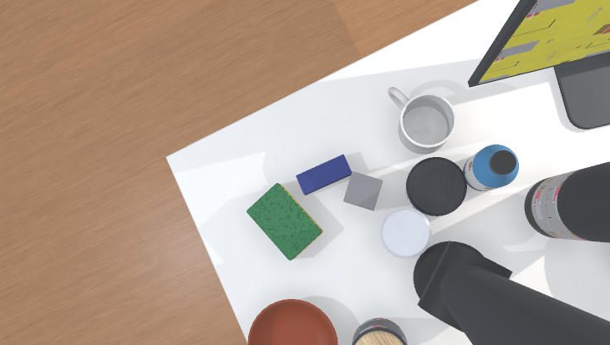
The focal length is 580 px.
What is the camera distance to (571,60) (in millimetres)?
740

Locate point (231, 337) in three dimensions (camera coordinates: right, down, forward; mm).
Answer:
(-210, 466, 1643)

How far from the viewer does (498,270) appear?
2.237ft

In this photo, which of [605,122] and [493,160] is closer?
[493,160]

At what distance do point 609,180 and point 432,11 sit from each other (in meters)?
1.16

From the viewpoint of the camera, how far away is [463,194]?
2.715 feet

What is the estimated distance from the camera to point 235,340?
5.383 ft

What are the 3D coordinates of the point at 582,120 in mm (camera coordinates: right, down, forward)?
(396, -74, 840)

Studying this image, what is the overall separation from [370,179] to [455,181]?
120 millimetres

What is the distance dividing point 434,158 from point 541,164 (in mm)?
158

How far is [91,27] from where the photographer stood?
1.78m

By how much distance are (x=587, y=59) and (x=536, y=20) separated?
1.238 ft

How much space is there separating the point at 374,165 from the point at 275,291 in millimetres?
243

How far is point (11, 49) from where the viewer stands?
1.80m

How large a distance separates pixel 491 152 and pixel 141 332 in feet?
4.16

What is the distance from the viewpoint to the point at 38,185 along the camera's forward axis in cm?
175.5

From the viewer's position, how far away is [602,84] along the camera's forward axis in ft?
2.76

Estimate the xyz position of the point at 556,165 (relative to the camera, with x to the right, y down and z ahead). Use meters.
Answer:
(0.363, -0.010, 0.849)

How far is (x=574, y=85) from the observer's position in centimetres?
84.6
